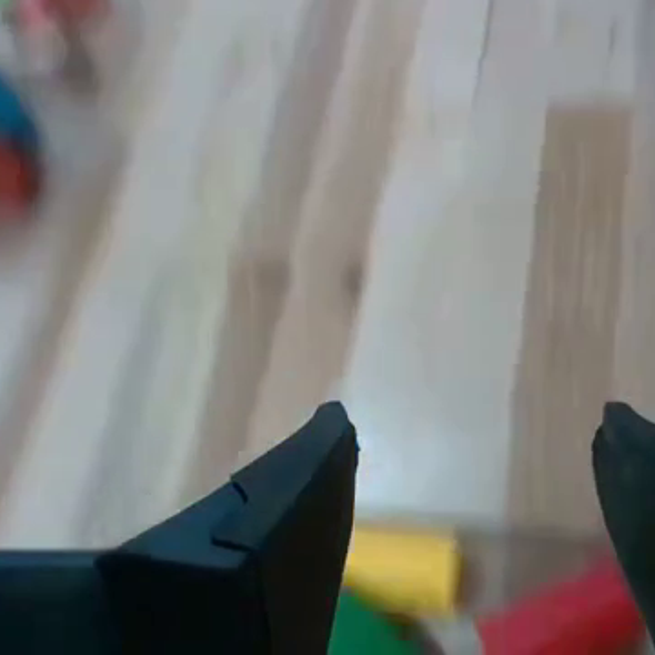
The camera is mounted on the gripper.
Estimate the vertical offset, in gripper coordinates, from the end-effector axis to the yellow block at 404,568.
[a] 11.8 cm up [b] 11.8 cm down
b

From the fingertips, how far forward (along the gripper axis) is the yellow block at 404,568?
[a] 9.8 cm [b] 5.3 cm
a

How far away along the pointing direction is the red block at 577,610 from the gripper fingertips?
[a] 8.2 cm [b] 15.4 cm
a

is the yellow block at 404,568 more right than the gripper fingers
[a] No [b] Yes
a

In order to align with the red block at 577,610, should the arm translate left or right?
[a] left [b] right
b

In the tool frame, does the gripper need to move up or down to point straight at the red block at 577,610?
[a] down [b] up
a

